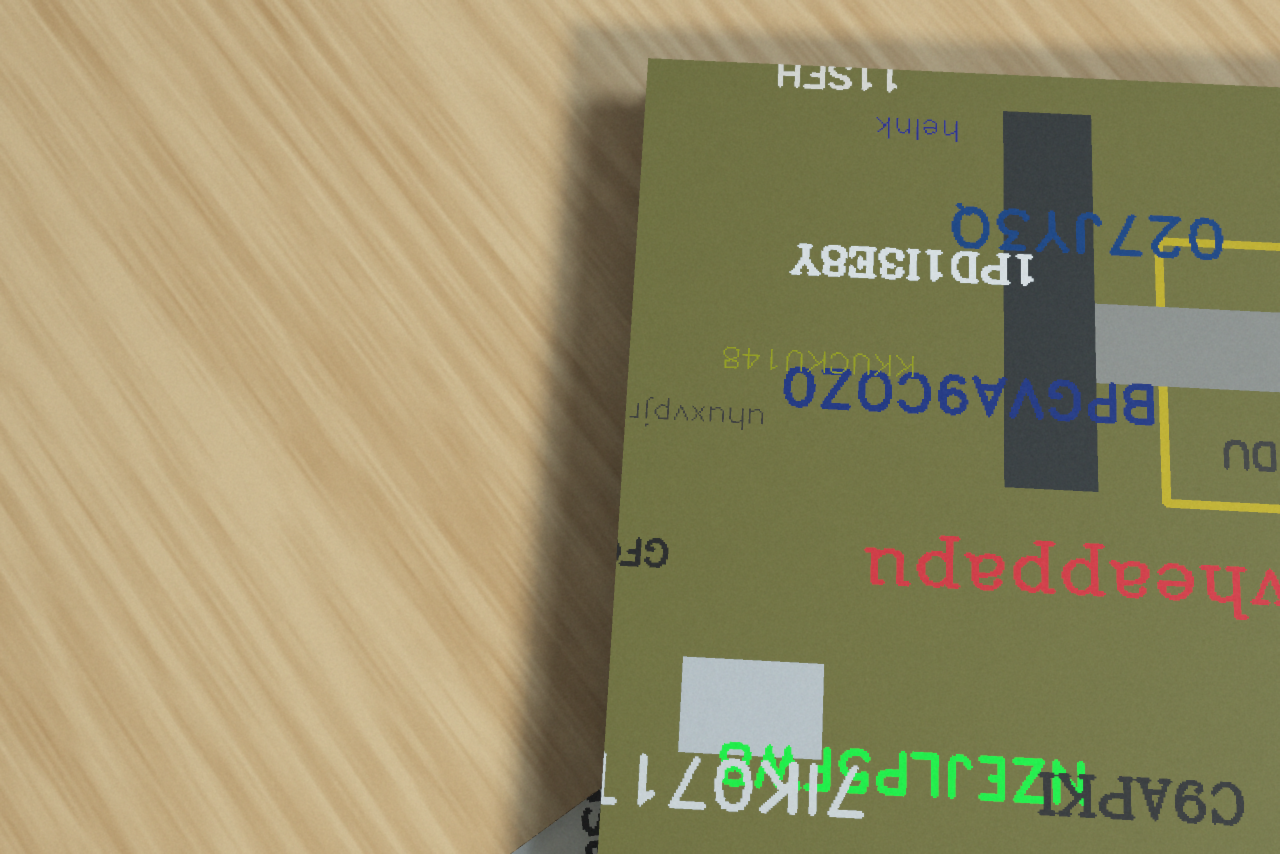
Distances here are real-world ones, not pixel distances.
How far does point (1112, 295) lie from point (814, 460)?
0.058 meters

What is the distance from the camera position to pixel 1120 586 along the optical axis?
33.8 cm

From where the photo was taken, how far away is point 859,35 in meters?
0.388

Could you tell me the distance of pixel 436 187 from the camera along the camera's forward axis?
0.377 meters

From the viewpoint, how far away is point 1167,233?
0.360 metres

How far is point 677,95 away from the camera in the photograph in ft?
1.214

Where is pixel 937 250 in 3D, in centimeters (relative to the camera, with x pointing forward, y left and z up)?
(35.9, -5.0, 3.0)

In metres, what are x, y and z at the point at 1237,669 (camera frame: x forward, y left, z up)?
(0.334, -0.094, -0.038)

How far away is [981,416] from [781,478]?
35 mm

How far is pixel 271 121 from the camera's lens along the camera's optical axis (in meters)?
0.382

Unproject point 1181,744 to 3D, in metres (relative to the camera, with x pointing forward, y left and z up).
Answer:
(0.329, -0.084, -0.049)

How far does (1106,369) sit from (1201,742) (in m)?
0.063

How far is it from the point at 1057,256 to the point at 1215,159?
0.110 feet

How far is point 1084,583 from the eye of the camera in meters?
0.339

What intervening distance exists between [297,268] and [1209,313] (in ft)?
0.512

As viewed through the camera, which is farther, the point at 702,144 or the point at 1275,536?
the point at 702,144

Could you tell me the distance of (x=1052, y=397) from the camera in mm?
350

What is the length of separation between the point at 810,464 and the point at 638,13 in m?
0.097

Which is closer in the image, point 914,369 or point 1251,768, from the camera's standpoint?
point 1251,768

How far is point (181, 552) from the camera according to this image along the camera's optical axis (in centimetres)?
35.4
